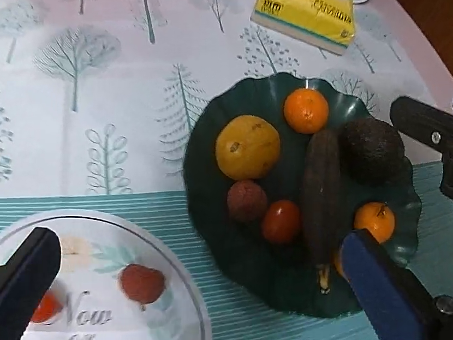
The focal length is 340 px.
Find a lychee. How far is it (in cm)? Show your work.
Location: (246, 201)
Opposite edges: (247, 180), (247, 223)
Span in pixels = 223 - 180 = 43 px
Actual span ≈ 3.4 cm
Distance from the camera = focal length * actual span / span in pixels = 340 * 3.4 / 43 = 26.9 cm
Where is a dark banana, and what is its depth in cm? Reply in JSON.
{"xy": [321, 198], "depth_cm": 24.1}
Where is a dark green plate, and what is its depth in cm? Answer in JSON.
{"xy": [202, 182], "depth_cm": 26.5}
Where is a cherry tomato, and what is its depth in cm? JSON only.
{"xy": [281, 221], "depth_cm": 24.5}
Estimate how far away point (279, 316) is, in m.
0.234
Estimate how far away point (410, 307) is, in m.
0.063
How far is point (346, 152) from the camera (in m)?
0.299
